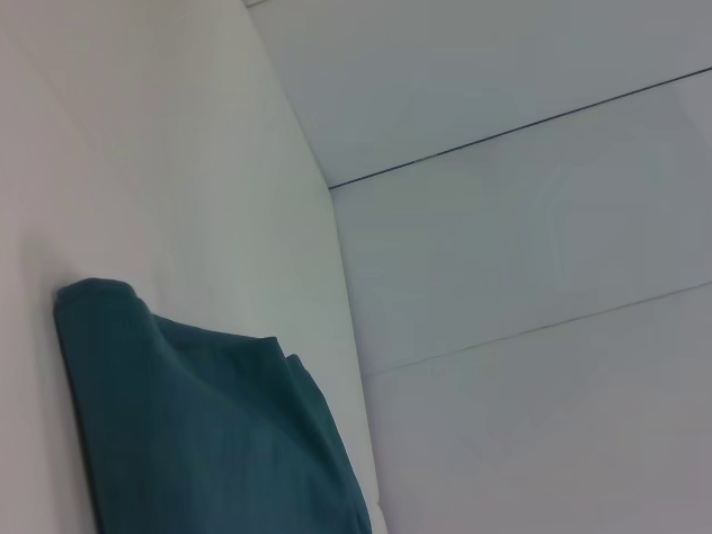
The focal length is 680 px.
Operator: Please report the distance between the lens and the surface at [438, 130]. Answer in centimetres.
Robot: Along the camera's viewing axis, the surface at [438, 130] is 114.7 cm out.
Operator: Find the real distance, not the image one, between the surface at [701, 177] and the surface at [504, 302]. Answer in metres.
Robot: The surface at [701, 177] and the surface at [504, 302] are 0.355 m apart.
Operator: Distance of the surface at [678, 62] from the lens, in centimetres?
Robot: From the viewpoint of this photo, the surface at [678, 62] is 110.8 cm away.
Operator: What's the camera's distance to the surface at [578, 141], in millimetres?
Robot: The distance from the camera to the surface at [578, 141] is 1136 mm.
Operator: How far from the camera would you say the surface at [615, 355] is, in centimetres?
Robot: The surface at [615, 355] appears at a camera distance of 94.5 cm.
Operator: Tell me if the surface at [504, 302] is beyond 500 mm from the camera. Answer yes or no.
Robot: yes
